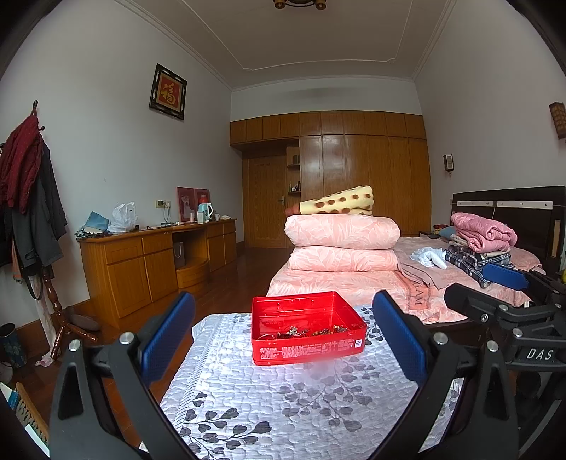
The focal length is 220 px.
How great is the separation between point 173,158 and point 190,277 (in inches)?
60.49

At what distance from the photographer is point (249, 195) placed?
176.96 inches

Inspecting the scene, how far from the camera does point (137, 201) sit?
187.9cm

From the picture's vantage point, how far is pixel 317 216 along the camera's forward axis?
1222 mm

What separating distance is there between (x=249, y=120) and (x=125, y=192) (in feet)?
9.406

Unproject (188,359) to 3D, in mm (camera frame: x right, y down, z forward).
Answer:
(-214, 281, 388)

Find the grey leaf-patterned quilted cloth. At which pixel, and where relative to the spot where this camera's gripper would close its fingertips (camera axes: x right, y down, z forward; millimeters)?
[283,407], offset (-2, 255, 145)

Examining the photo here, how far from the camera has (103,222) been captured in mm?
1327

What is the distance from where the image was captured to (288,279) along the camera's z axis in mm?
1116

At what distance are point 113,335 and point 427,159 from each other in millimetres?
4718

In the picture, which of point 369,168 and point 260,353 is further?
point 369,168

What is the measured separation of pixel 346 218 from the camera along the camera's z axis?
1182mm

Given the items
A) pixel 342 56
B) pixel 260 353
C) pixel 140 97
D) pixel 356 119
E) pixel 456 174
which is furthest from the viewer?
pixel 356 119

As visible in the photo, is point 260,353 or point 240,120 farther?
point 240,120

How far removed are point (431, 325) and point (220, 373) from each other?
3.257ft

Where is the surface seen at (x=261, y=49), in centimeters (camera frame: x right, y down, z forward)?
(-36.2, -286.8, 249.0)

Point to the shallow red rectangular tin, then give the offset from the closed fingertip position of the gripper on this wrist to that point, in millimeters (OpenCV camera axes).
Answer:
(306, 349), offset (44, 201, 266)

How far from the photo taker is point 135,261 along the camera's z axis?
4.581 ft

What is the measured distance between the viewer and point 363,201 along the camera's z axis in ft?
3.934
